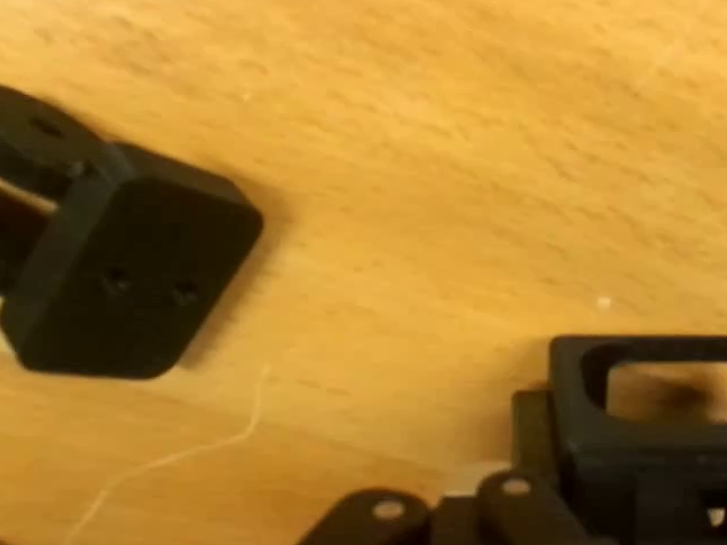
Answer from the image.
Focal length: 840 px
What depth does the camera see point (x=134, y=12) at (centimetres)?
15.4 cm
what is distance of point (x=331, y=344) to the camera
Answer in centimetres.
17.0 cm
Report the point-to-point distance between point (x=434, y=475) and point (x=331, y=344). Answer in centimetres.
3.7 cm
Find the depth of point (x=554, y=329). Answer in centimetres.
16.5 cm
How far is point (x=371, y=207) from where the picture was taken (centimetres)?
16.1 cm
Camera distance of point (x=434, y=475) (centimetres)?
17.7 cm
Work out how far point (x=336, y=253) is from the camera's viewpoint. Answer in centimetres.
16.4 cm
